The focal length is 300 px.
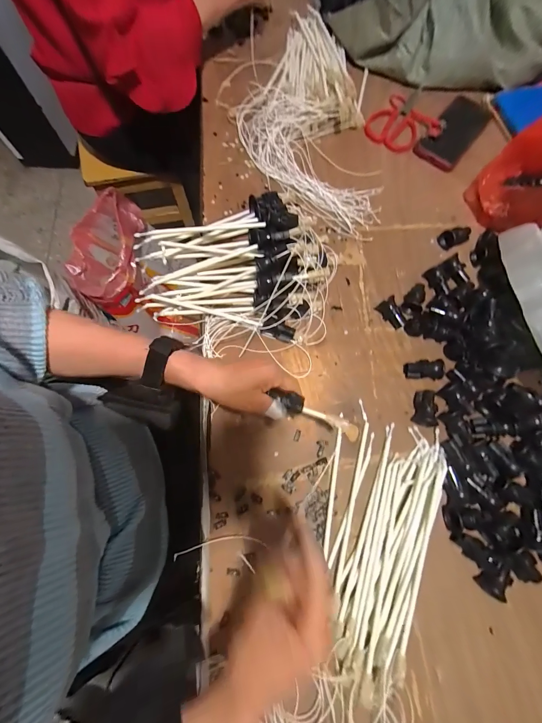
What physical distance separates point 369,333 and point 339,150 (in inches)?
14.35

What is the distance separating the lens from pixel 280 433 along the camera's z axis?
39.8 cm

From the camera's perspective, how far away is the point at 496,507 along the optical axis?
1.181 feet

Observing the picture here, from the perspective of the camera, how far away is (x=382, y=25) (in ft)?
1.700

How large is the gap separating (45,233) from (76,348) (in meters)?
1.217

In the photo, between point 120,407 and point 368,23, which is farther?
point 368,23

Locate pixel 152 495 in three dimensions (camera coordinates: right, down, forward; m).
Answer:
(-0.145, 0.164, 0.370)

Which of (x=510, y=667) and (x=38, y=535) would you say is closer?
(x=38, y=535)

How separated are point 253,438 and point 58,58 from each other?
0.738m

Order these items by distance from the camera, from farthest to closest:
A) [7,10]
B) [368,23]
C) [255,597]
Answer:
[7,10]
[368,23]
[255,597]

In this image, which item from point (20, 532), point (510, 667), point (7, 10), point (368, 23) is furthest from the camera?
point (7, 10)

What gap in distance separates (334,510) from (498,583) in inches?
7.54

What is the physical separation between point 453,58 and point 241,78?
0.384 m

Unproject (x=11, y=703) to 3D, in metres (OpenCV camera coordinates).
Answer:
(-0.139, 0.183, 0.161)

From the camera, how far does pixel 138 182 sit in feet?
2.488

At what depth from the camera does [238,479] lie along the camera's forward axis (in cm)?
37.9

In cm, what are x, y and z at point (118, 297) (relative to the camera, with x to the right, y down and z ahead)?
(-34.8, -14.7, 69.1)

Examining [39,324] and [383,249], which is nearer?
[39,324]

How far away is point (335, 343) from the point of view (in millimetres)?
437

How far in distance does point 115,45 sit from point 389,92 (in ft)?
1.600

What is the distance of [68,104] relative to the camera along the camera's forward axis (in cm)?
61.4

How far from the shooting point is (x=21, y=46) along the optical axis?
2.902 feet

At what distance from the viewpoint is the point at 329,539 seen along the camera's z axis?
1.178 ft
